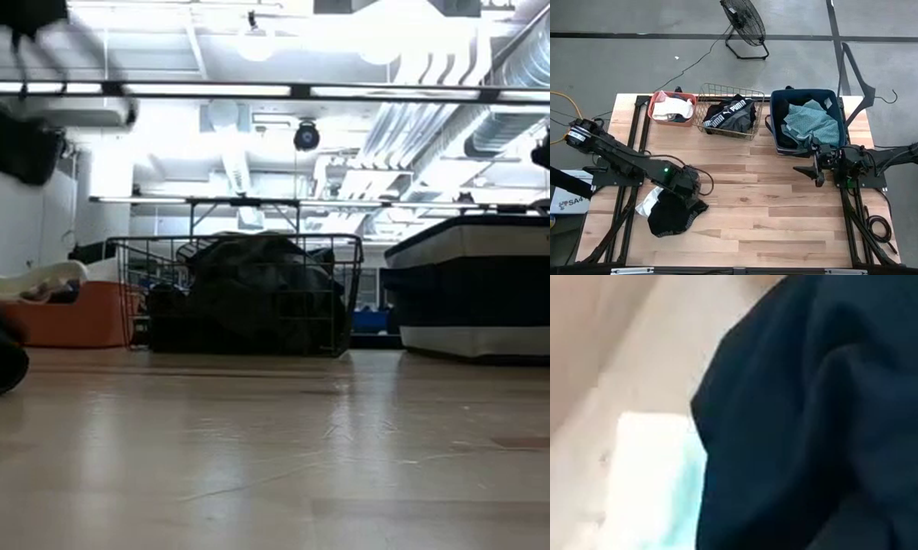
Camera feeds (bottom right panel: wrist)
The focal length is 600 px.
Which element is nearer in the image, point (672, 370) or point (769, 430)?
point (769, 430)

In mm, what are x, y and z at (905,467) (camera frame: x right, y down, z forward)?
(27, 9, 91)

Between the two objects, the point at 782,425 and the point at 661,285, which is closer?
the point at 782,425

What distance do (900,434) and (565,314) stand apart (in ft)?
0.288

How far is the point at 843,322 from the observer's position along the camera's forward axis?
0.338ft

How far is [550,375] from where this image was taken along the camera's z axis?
15.0 cm

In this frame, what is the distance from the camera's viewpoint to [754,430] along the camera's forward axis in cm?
11.8

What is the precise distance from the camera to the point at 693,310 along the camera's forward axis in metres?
0.142

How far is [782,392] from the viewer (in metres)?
0.116

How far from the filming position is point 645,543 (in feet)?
0.510

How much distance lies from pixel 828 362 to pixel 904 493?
0.086 ft

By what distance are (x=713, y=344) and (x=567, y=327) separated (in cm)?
3.4

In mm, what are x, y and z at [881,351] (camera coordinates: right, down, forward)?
(25, -10, 98)

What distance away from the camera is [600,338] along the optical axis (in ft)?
0.481

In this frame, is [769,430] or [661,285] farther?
[661,285]

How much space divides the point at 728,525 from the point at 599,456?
47 millimetres

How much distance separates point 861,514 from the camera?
0.290 feet

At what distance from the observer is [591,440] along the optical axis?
6.00 inches

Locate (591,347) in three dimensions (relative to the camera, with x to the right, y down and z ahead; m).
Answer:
(-0.032, -0.015, 0.147)
